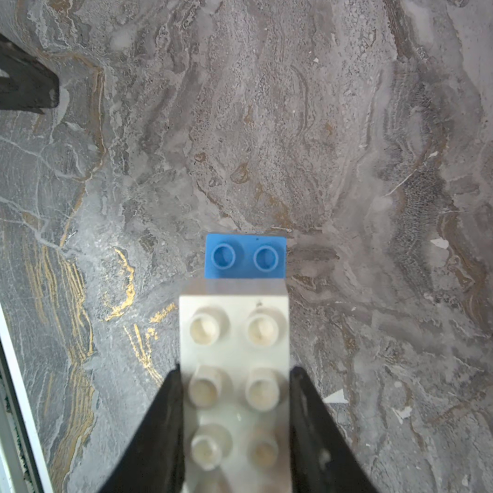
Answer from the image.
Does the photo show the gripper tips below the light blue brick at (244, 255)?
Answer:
Yes.
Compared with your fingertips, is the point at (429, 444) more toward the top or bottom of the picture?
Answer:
The point at (429, 444) is closer to the bottom edge than the fingertips.
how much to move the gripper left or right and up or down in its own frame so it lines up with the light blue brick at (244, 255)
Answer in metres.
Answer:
Move the gripper 0.001 m to the right and 0.026 m up.
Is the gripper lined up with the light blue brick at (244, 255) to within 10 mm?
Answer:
No
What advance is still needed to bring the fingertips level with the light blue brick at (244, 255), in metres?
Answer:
0.029 m more.
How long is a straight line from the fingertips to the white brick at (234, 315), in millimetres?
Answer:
23 mm, roughly.
